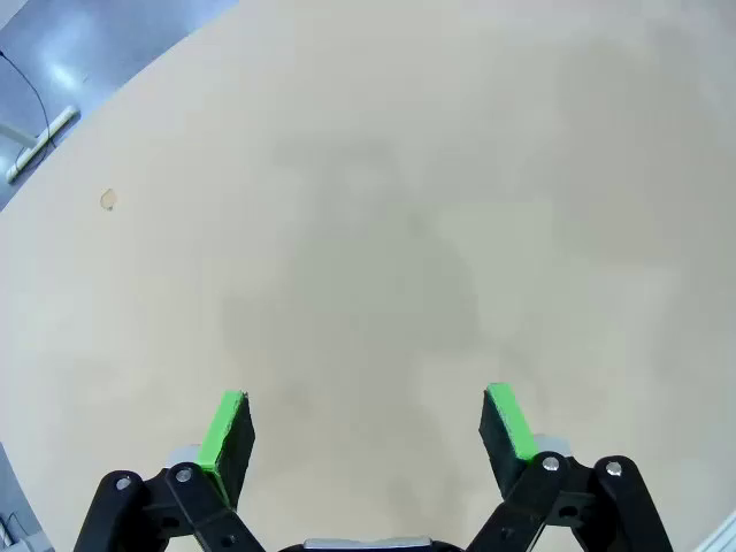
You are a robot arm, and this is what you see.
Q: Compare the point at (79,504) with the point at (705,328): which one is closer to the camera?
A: the point at (705,328)
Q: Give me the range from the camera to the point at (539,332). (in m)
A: about 0.242 m
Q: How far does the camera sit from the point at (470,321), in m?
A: about 0.248 m
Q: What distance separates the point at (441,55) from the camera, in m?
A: about 0.271 m
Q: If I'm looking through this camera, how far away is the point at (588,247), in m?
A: about 0.244 m
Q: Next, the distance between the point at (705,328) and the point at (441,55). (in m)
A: about 0.276 m
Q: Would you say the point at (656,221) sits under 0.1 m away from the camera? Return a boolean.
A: false
